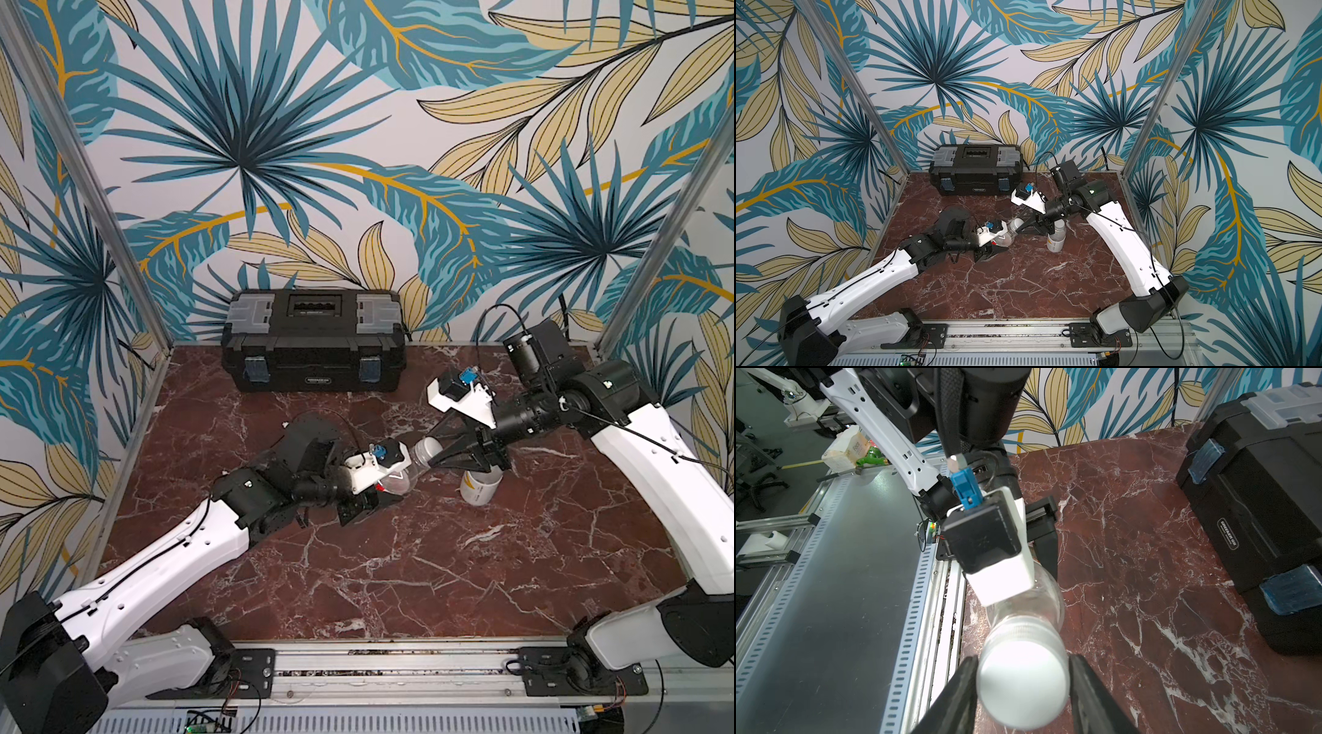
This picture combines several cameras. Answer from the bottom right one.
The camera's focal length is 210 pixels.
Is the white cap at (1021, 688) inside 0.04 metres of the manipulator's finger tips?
Yes.

